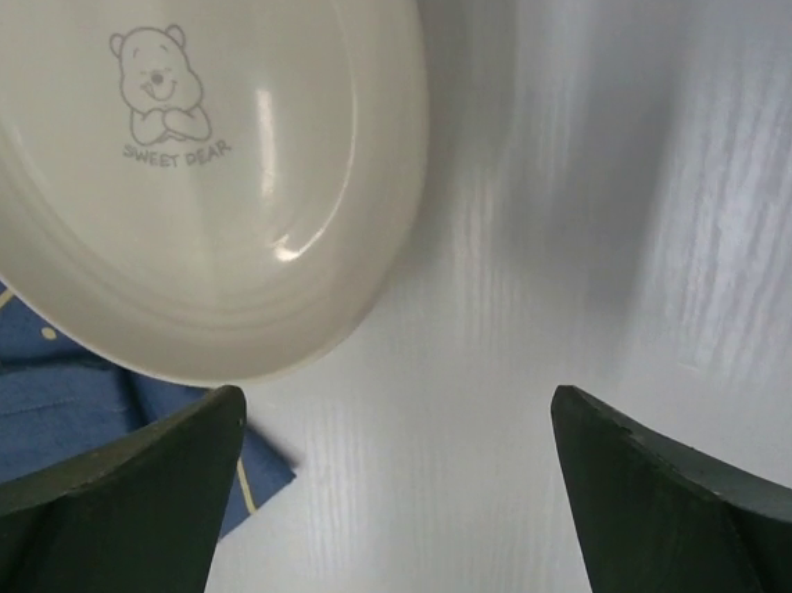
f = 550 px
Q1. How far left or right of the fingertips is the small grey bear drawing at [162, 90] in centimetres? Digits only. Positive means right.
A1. -7.6

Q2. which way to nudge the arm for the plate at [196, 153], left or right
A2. left

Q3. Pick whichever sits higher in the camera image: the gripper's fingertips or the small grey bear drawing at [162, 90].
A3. the small grey bear drawing at [162, 90]

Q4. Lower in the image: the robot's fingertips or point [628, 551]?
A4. point [628, 551]

